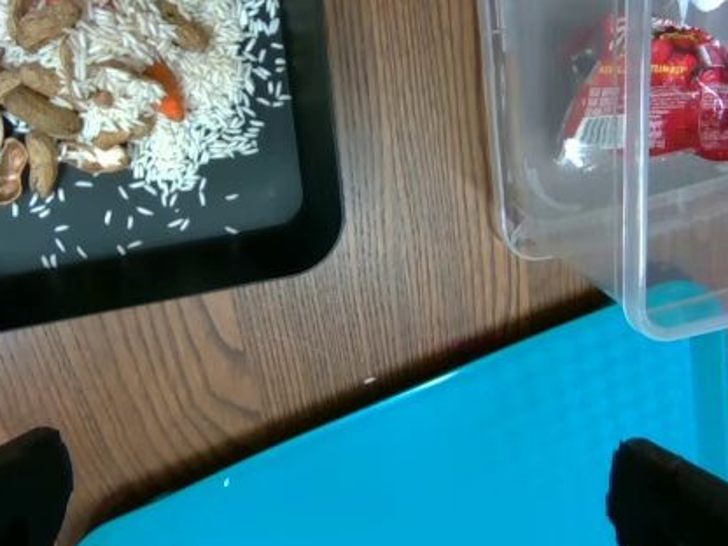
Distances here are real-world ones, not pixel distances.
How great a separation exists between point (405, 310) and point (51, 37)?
0.203m

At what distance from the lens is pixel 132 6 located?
0.675ft

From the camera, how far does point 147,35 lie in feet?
0.692

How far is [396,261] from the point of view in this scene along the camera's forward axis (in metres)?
0.295

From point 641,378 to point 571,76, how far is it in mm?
206

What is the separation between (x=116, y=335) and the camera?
0.876 ft

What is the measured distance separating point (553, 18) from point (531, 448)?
25.1cm

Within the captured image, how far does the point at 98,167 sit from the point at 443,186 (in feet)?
0.527

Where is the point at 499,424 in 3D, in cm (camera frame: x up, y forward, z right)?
(-9.2, 35.0, 8.2)

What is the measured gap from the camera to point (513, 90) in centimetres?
27.5

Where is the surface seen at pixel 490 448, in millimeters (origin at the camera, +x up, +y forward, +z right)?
(-108, 355, 78)

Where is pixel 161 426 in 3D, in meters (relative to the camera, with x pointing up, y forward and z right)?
(-0.079, 0.290, -0.104)

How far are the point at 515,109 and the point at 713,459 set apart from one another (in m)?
0.304

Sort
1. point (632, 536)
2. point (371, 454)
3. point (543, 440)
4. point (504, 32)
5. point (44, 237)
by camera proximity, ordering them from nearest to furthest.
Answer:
1. point (632, 536)
2. point (44, 237)
3. point (504, 32)
4. point (371, 454)
5. point (543, 440)

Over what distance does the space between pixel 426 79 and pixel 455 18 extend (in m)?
0.030

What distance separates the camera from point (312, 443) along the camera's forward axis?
315 mm

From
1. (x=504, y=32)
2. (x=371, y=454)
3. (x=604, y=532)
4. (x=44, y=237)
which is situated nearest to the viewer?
(x=44, y=237)

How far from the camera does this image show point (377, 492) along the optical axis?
34.1 centimetres

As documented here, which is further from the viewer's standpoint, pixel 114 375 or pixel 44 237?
pixel 114 375

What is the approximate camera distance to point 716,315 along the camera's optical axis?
226mm

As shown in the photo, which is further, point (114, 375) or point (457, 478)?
point (457, 478)

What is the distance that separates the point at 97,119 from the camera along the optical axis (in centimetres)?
21.8

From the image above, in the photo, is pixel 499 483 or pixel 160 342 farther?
pixel 499 483
